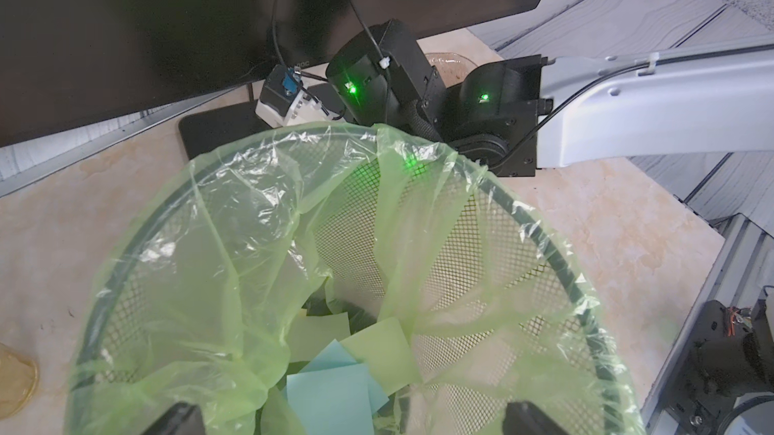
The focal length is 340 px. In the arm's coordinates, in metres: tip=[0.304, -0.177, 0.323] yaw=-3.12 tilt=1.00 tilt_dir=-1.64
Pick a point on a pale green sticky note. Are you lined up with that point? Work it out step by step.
Pale green sticky note: at (377, 346)
Spot straight below the gripper: (298, 417)
Offset right in the image ≈ 0.063 m
Offset up in the image ≈ 0.049 m
Image right, in the arm's axes = (cos(yaw), sin(yaw)) = (cos(-3.12), sin(-3.12)) = (-1.000, -0.022)
Image up, in the arm's axes = (-sin(yaw), cos(yaw)) = (0.022, -1.000)
Move = offset right * image right + offset up * image up = 0.063 * (-1.000, -0.022) + 0.049 * (0.022, -1.000) = (-0.062, -0.050) m
Goal = tip + move = (0.304, -0.177) + (-0.062, -0.050) = (0.242, -0.227) m
Length of the move = sqrt((-0.062)^2 + (-0.050)^2) = 0.080 m
Lined up (within 0.02 m)? 0.080 >= 0.02, so no
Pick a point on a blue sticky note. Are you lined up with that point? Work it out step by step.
Blue sticky note: at (326, 395)
Spot straight below the gripper: (298, 417)
Offset right in the image ≈ 0.020 m
Offset up in the image ≈ 0.014 m
Image right, in the arm's axes = (cos(yaw), sin(yaw)) = (cos(-3.12), sin(-3.12)) = (-1.000, -0.022)
Image up, in the arm's axes = (-sin(yaw), cos(yaw)) = (0.022, -1.000)
Move = offset right * image right + offset up * image up = 0.020 * (-1.000, -0.022) + 0.014 * (0.022, -1.000) = (-0.020, -0.014) m
Goal = tip + move = (0.304, -0.177) + (-0.020, -0.014) = (0.284, -0.191) m
Length of the move = sqrt((-0.020)^2 + (-0.014)^2) = 0.024 m
Lined up (within 0.02 m)? 0.024 >= 0.02, so no
